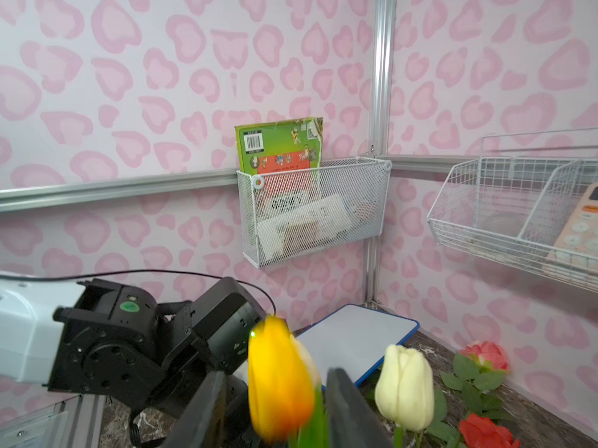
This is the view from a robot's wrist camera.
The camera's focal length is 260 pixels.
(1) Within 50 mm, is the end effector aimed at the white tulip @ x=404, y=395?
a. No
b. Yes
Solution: a
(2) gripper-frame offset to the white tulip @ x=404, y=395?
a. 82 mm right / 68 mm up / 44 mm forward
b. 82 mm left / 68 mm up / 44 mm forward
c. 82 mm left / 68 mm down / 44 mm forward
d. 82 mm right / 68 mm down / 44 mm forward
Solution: d
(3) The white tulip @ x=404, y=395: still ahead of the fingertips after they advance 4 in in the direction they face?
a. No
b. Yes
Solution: a
